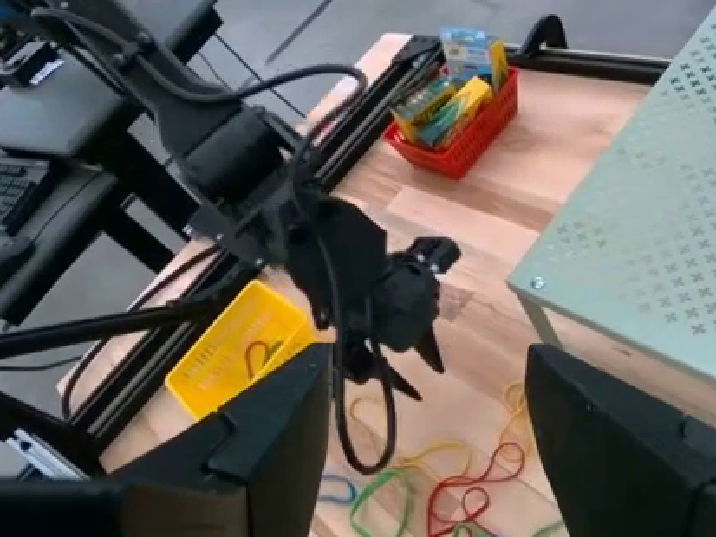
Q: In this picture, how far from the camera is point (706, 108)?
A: Estimated at 40.0 cm.
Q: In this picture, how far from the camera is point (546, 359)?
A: Estimated at 9.5 cm.
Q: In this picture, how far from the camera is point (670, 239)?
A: Estimated at 35.5 cm.
